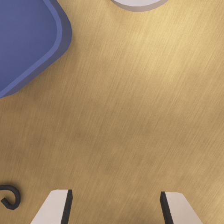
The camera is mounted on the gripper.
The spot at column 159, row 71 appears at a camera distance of 15 cm.
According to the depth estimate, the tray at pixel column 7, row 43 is 16 cm from the camera.
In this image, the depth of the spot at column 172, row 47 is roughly 15 cm.
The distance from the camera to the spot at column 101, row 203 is 19 cm.
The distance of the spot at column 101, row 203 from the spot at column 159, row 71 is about 12 cm.
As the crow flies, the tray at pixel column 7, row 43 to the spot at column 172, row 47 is 12 cm.
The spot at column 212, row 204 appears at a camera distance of 17 cm.
